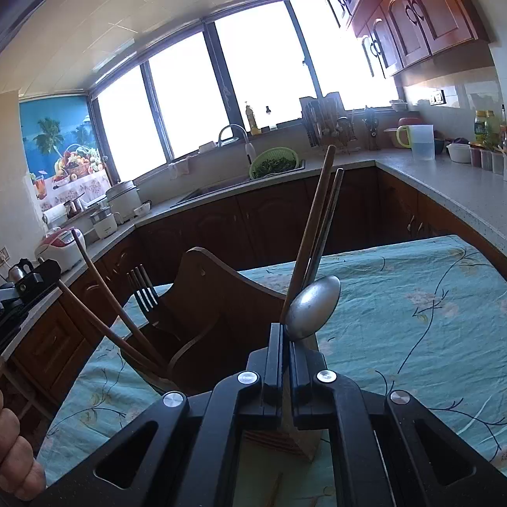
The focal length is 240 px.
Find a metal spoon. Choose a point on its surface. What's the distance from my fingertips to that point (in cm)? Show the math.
Where the fingertips would meet: pixel (283, 333), depth: about 12.9 cm
Metal spoon: pixel (314, 305), depth: about 10.5 cm
Forward = object depth - fingertip depth = 10.5 - 12.9 = -2.4 cm
Right of the fingertips: about 1.4 cm
Down from the fingertips: about -1.9 cm
Total distance = sqrt(forward^2 + right^2 + down^2) = sqrt((-2.4)^2 + 1.4^2 + (-1.9)^2) = 3.4 cm
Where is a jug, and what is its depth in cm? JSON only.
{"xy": [421, 138], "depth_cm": 79.1}
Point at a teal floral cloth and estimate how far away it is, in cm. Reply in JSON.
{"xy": [425, 319], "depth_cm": 25.0}
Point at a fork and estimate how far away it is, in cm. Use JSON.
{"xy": [148, 300], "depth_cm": 18.6}
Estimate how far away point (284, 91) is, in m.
1.524
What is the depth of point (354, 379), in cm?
21.7
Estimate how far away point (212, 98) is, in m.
1.557
